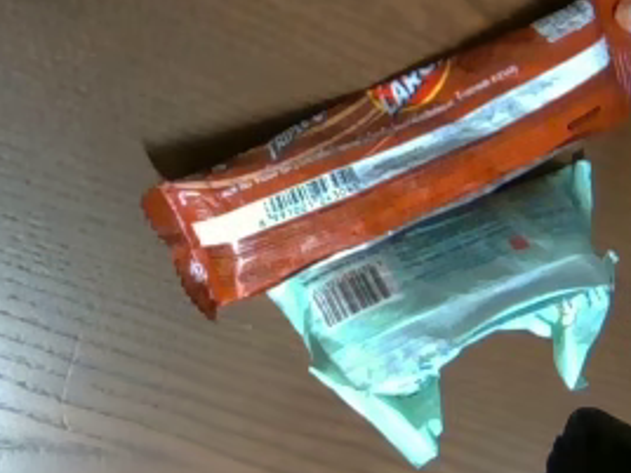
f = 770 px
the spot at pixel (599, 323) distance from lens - 0.279 m.
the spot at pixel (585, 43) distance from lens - 0.261 m.
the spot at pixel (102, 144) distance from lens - 0.233 m.
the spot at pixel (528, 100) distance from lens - 0.257 m.
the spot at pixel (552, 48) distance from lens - 0.257 m.
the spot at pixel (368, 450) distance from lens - 0.324 m.
